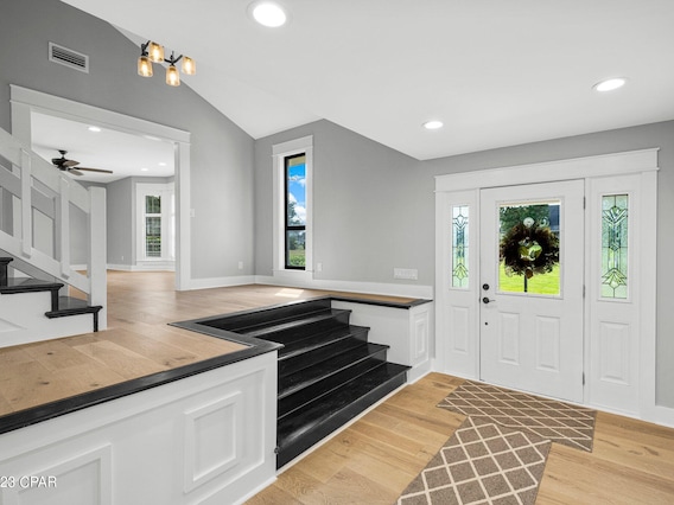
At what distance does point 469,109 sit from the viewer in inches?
103

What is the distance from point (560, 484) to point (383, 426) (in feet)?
4.05

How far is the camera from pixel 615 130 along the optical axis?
300 centimetres

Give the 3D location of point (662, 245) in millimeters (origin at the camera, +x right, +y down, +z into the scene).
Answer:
(2657, -53, 2813)

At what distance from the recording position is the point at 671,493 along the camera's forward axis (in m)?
2.04

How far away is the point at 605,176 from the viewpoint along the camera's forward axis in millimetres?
3043

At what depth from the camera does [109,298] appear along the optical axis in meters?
4.52

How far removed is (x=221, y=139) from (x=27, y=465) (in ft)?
16.0

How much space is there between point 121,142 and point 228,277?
11.2 ft

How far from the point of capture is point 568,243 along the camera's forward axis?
326 cm

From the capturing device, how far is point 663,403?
9.25 feet

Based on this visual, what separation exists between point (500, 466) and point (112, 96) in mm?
5231

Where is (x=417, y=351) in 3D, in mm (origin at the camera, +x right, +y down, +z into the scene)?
(868, 1069, 3831)

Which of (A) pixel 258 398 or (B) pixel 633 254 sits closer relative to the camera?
(A) pixel 258 398

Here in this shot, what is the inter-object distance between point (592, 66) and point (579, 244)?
176cm

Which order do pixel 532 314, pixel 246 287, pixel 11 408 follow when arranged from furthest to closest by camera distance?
pixel 246 287, pixel 532 314, pixel 11 408

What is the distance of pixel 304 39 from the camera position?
1783mm

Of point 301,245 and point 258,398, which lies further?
point 301,245

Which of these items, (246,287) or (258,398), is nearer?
(258,398)

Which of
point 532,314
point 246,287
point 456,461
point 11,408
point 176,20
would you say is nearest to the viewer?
point 11,408

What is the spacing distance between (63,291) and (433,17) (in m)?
3.49

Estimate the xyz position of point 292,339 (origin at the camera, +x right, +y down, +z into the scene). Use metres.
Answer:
(-0.41, 0.81, 3.35)

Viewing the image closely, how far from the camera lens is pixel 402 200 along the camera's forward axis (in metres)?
4.26
